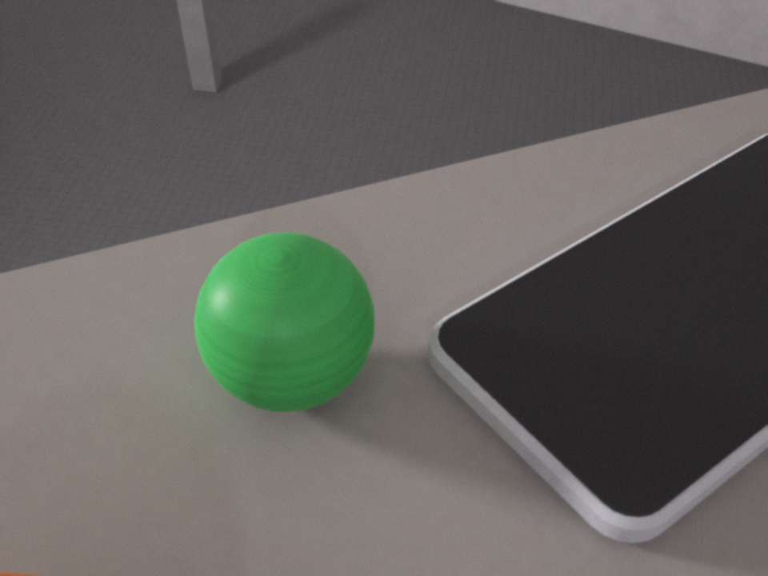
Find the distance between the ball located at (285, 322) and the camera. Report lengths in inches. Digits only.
7
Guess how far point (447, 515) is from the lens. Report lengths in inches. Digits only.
7
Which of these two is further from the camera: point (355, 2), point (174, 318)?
point (355, 2)
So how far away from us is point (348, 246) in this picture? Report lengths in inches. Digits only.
10
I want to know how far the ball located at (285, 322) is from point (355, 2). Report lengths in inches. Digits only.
97
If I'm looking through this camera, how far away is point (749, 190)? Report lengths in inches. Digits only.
10
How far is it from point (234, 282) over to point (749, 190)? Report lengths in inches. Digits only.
6
